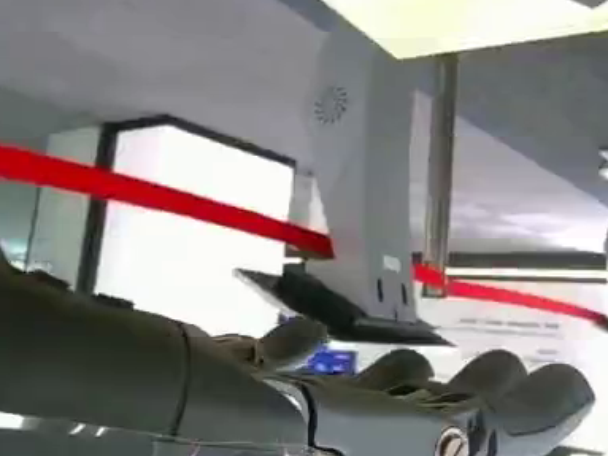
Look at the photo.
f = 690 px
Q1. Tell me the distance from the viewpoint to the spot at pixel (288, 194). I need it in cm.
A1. about 422.3 centimeters

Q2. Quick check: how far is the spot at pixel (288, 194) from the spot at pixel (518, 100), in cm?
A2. about 170.7 centimeters

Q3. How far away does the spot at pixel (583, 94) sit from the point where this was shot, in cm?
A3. about 273.4 centimeters

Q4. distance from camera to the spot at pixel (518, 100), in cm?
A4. about 290.5 centimeters

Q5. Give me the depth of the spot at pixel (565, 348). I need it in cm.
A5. about 675.2 centimeters

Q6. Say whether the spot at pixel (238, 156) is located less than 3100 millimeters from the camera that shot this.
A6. no

